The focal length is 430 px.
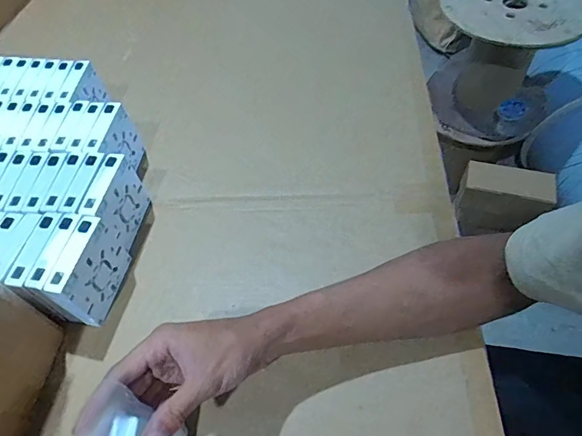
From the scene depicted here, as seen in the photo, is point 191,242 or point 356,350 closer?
point 356,350

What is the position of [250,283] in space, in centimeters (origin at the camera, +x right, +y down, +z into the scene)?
(-4.6, 7.5, 48.5)

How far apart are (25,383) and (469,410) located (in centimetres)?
40.8

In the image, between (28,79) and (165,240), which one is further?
(28,79)

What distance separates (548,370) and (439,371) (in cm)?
15.3

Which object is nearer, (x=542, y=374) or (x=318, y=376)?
(x=318, y=376)

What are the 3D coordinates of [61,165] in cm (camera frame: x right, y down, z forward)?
(-26.0, -6.0, 48.5)

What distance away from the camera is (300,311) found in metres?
0.372

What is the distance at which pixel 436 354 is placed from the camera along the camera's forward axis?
416 millimetres

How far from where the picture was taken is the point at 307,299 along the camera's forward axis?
38.1cm

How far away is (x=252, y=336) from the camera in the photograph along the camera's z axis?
1.163ft

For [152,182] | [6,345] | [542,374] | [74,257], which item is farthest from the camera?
[152,182]

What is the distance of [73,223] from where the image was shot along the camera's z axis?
1.434 feet

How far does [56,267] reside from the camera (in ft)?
1.348

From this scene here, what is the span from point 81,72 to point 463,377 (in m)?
0.593

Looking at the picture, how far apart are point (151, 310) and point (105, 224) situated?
0.346 feet

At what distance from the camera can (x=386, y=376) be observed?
40.8cm

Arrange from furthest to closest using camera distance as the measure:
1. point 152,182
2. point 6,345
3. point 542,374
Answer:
point 152,182 → point 542,374 → point 6,345

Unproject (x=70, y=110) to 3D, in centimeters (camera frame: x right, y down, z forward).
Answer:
(-27.8, -13.5, 53.7)

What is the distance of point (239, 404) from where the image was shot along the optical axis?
1.306 feet

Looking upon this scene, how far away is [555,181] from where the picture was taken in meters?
1.082

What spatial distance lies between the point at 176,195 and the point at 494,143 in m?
0.936

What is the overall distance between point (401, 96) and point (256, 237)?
1.079 ft
